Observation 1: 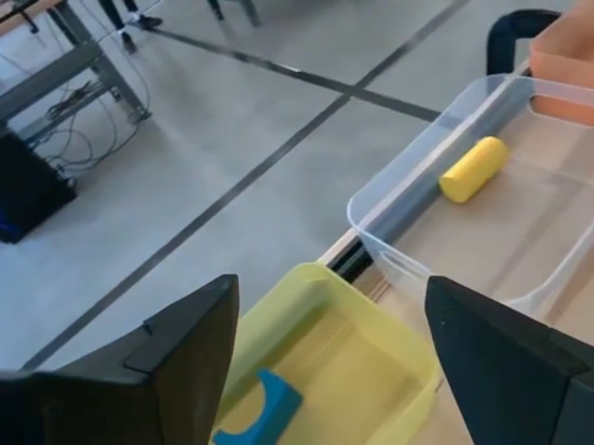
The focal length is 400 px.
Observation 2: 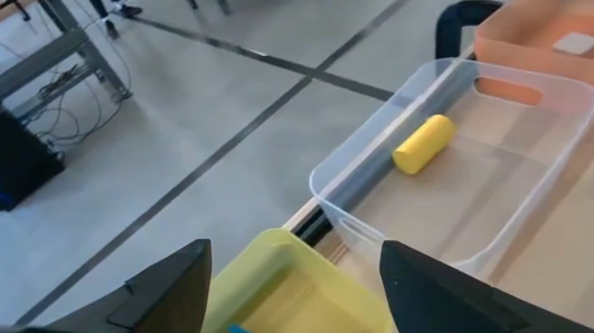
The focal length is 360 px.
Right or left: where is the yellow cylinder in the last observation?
Right

